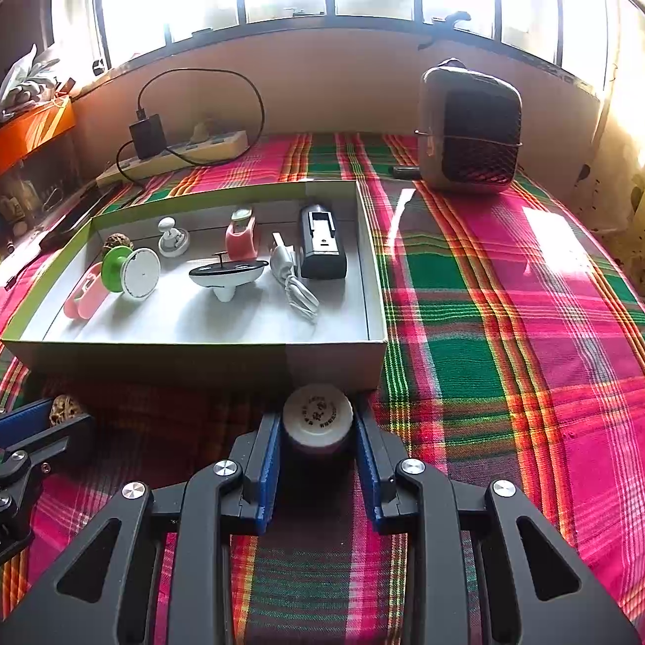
| width of the small white-capped jar (inches) | 1.0 |
